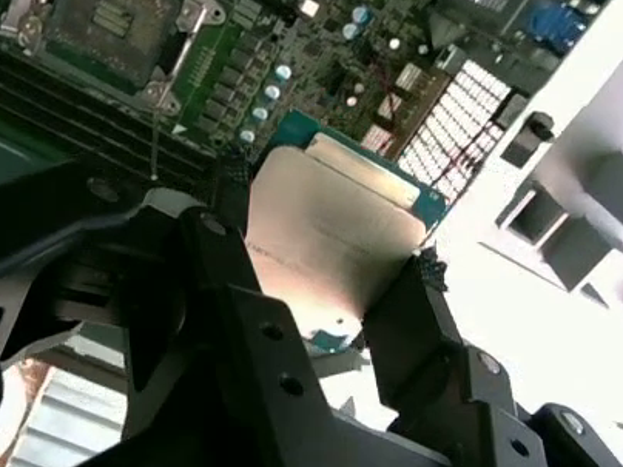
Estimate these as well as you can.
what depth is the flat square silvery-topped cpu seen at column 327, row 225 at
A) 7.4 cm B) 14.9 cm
B
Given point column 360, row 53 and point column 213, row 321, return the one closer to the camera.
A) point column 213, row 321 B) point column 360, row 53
A
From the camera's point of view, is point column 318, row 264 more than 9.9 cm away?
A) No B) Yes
B
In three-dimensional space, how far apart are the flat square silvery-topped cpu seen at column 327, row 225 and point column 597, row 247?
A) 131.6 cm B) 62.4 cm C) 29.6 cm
C
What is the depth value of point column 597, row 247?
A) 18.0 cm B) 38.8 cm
B
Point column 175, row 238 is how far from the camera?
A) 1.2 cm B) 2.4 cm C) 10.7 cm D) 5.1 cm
C
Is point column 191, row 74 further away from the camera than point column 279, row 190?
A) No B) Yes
B
